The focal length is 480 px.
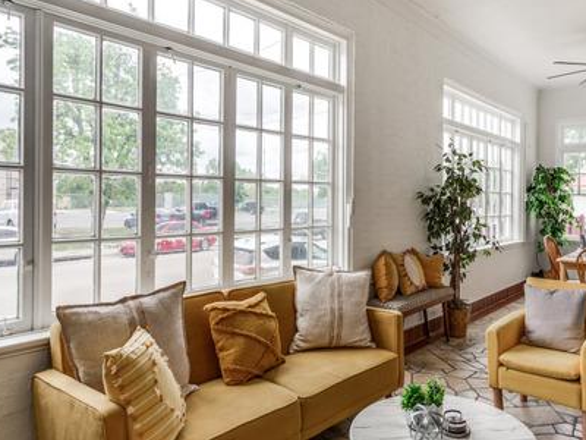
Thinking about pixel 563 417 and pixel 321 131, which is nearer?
pixel 563 417

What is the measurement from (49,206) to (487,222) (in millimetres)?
5093

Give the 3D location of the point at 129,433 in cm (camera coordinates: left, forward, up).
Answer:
(59, 189, -79)

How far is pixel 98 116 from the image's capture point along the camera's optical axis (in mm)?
2539

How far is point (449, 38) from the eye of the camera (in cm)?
494

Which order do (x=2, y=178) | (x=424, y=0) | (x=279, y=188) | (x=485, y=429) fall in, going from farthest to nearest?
(x=424, y=0) → (x=279, y=188) → (x=2, y=178) → (x=485, y=429)

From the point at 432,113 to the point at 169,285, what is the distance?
324cm

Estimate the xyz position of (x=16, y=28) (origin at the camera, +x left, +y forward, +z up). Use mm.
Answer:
(1216, 2290, 860)

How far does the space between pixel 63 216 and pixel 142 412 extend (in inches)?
42.3

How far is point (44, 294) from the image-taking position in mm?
2398

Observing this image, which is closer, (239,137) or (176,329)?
(176,329)

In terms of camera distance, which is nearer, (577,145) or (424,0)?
(424,0)

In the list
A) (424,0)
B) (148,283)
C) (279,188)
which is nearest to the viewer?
(148,283)

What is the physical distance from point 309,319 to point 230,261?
24.6 inches

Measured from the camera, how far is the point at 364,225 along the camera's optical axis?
398 cm

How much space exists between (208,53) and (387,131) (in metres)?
1.86

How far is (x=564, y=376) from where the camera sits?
252 cm

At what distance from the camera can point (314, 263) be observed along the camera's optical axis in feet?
12.2

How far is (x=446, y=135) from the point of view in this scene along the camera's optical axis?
5.18 meters

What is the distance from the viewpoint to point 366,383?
109 inches

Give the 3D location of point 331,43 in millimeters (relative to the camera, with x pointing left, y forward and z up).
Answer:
(-324, 3776, 1423)

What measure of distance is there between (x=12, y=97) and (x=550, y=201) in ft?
21.5

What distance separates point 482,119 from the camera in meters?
5.95
